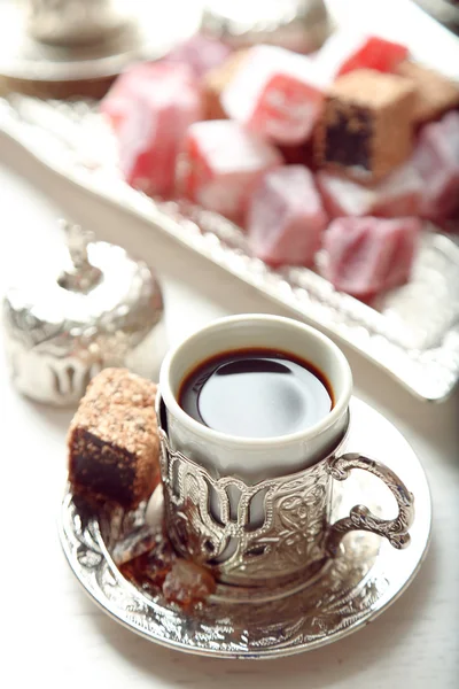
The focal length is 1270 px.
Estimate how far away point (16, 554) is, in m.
0.41
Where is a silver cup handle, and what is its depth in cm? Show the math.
Pixel: (363, 512)
Opposite edges: (345, 455), (398, 549)
Apparent span = √((398 − 345)² + (549 − 455)²) = 108 px
Physical span ≈ 3.2 cm
Distance = focal length × physical span ÷ apparent span = 1270 × 3.2 ÷ 108 = 37.6 cm
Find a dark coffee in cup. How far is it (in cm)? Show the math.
Pixel: (256, 393)
Opposite edges: (179, 392), (332, 395)
Apparent span = √((332 − 179)² + (395 − 392)²) = 153 px
Physical span ≈ 4.6 cm
Distance = focal length × physical span ÷ apparent span = 1270 × 4.6 ÷ 153 = 38.2 cm
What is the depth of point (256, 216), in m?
0.53
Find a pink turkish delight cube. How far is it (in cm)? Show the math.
Pixel: (158, 130)
Opposite edges: (138, 187), (178, 70)
Apparent span = √((178 − 138)² + (187 − 70)²) = 124 px
Physical span ≈ 5.3 cm
Distance = focal length × physical span ÷ apparent span = 1270 × 5.3 ÷ 124 = 54.3 cm
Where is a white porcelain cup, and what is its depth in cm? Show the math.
Pixel: (264, 475)
Opposite edges: (220, 319), (294, 579)
Apparent span = √((294 − 220)² + (579 − 319)²) = 270 px
Physical span ≈ 7.9 cm
Distance = focal length × physical span ÷ apparent span = 1270 × 7.9 ÷ 270 = 37.2 cm
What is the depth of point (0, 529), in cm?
42.1
